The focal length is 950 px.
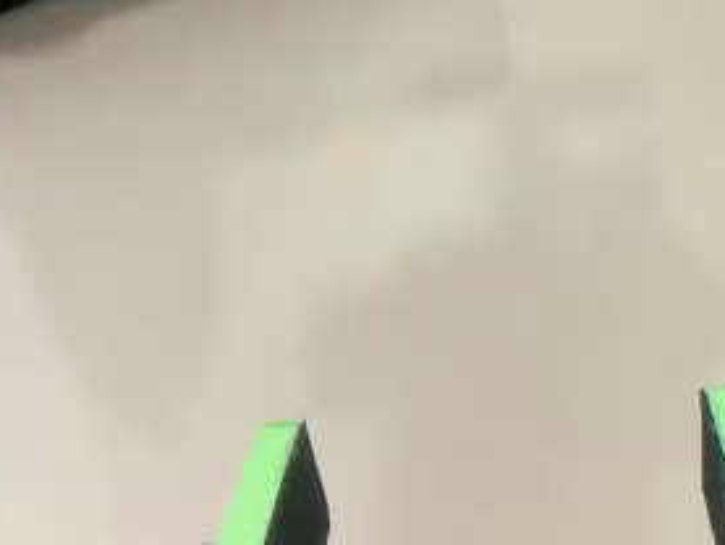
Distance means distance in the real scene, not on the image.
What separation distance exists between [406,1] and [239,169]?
0.09m

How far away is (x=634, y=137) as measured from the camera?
339 mm

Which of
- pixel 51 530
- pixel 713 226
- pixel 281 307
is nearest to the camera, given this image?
pixel 713 226

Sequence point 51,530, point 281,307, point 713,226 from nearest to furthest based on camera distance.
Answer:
1. point 713,226
2. point 281,307
3. point 51,530

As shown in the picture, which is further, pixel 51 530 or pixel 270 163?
pixel 51 530

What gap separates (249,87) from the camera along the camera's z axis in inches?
14.07

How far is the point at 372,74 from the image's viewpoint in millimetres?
350

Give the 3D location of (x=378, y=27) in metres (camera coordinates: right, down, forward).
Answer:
(0.005, -0.091, 0.348)

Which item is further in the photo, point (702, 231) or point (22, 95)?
point (22, 95)

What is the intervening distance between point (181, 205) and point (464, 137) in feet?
0.37

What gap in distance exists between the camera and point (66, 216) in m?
0.37

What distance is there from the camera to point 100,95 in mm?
366

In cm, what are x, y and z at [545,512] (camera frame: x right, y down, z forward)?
(6.9, 9.4, 35.9)

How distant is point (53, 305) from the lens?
0.38 m

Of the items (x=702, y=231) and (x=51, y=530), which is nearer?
(x=702, y=231)

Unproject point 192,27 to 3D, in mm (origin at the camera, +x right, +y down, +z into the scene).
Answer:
(-68, -93, 358)

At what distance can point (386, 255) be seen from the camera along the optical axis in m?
0.36

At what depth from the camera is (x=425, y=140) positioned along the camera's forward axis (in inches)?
13.79

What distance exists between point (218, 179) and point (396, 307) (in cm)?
8.4

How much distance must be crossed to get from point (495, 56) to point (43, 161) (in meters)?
0.19

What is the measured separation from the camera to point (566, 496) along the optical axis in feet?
1.17

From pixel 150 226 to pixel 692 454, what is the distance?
22.8 cm

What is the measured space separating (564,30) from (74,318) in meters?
0.22
